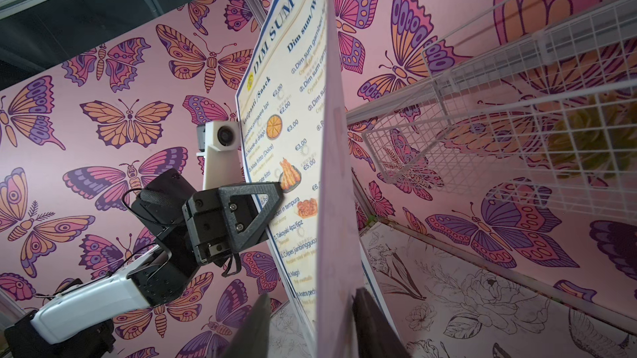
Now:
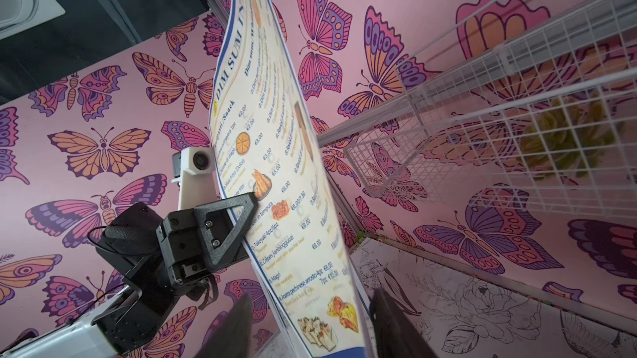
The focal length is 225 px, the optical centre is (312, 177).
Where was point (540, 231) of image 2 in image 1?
[559, 229]
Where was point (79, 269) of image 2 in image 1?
[110, 230]
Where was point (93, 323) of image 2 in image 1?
[128, 277]
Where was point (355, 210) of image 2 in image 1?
[367, 194]
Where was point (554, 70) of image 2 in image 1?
[597, 62]
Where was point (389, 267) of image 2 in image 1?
[398, 252]
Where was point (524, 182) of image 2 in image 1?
[547, 179]
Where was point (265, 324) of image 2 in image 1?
[275, 294]
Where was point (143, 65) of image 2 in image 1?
[166, 38]
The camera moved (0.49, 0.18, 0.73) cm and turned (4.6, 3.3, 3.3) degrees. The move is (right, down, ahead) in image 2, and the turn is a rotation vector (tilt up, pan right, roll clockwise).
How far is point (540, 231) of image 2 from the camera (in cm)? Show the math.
Same point in image 1: (559, 229)
Lens distortion: small
Without the rotation = (559, 229) rotated by (-4.6, -3.3, -3.3) degrees = (539, 231)
Shift in x = 539 - 540 = -1 px, too small to triangulate
Depth by eye ≈ 36.0 cm
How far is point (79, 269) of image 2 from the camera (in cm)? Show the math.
Same point in image 1: (110, 230)
Lens distortion: small
Without the rotation = (110, 230) rotated by (-4.6, -3.3, -3.3) degrees = (84, 266)
Shift in x = 84 - 79 = 5 px, too small to triangulate
Depth by eye ≈ 61.3 cm
